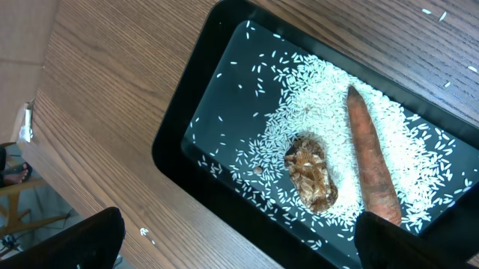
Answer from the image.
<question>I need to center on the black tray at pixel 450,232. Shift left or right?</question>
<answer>right</answer>
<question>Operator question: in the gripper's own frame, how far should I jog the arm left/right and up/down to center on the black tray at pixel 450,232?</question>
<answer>right 17.2 centimeters and down 8.6 centimeters</answer>
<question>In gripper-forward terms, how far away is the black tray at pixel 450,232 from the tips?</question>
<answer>7.2 centimeters</answer>
